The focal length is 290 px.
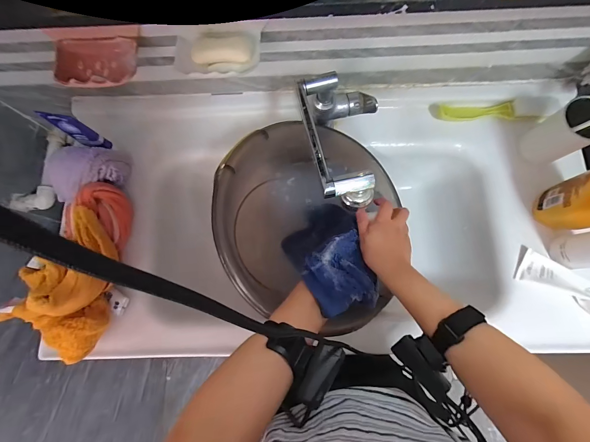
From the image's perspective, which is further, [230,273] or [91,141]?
[91,141]

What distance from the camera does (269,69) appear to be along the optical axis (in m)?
0.556

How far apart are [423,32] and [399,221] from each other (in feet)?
0.990

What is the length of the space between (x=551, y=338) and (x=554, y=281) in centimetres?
10.0

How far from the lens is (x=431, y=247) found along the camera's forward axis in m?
0.673

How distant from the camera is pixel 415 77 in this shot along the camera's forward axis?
0.568m

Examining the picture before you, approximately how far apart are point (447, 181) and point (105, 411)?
1313 millimetres

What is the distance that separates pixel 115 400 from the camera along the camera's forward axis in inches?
42.30

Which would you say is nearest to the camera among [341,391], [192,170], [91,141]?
[341,391]

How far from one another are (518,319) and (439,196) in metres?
0.278

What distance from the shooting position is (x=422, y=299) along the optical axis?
0.375 metres

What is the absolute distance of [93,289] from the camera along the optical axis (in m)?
0.480

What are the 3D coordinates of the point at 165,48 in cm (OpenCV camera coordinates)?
(-21.3, -28.3, 47.5)

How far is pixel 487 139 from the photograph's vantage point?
57.5 cm

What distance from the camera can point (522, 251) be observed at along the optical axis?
0.529 meters

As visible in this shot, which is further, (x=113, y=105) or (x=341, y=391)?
(x=113, y=105)

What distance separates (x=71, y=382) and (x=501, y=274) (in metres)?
1.180

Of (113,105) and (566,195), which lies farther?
(113,105)

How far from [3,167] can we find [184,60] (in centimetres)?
53.2

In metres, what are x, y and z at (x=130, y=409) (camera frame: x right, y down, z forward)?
(-0.652, 0.750, 1.147)

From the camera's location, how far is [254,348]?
0.329m

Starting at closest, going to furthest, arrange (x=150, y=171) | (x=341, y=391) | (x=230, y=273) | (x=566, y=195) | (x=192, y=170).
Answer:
(x=341, y=391), (x=230, y=273), (x=566, y=195), (x=150, y=171), (x=192, y=170)

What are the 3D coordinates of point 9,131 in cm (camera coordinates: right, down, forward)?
(-64.2, -20.0, 64.9)
